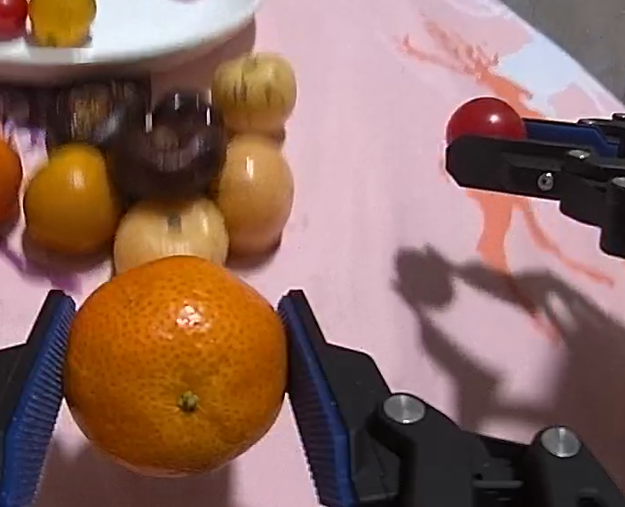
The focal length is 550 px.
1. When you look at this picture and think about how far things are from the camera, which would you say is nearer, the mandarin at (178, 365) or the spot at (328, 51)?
mandarin at (178, 365)
